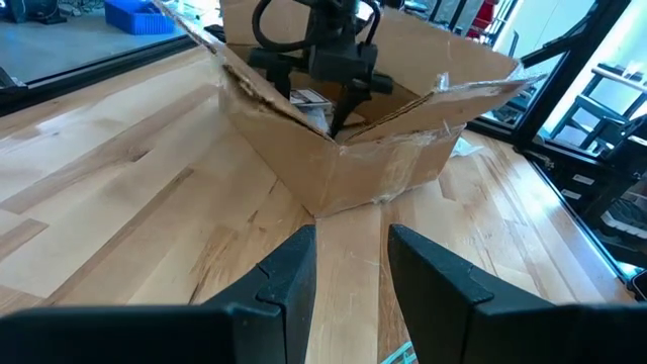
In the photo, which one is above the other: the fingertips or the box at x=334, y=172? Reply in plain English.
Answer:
The box at x=334, y=172 appears above the fingertips in the photo.
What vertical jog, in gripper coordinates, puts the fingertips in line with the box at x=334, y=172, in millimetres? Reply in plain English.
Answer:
The up/down offset of the box at x=334, y=172 from the tool axis, in the gripper's frame, is 33mm down.
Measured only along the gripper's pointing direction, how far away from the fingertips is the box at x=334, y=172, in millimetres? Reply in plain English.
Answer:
Moving straight along its axis, the tool tip reaches the level of the box at x=334, y=172 after 182mm.
